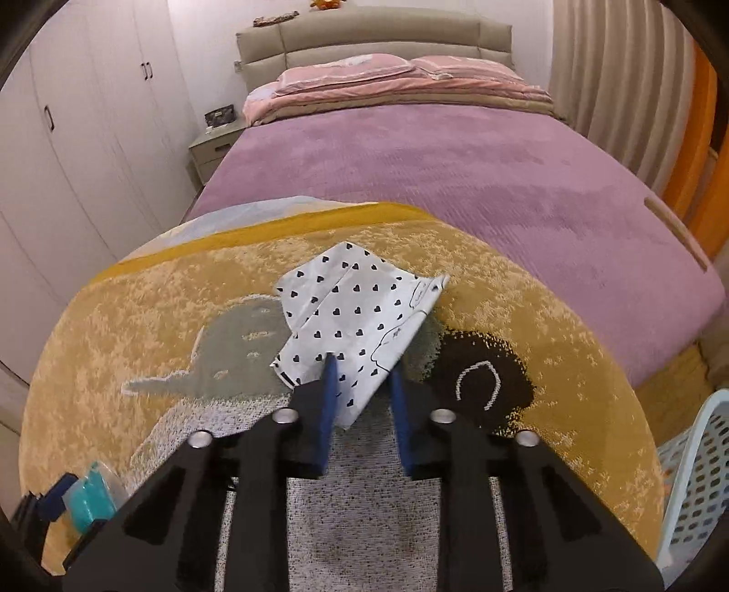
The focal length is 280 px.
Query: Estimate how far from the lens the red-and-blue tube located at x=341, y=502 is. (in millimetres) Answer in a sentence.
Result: The camera can't see the red-and-blue tube from here.
Query: Can you see a white heart-print wrapper? Yes or no?
Result: Yes
Query: Work out how far the bed located at x=456, y=155 is from the camera's viewpoint. (in millimetres) Tell me briefly.
Result: Looks like 670 mm.
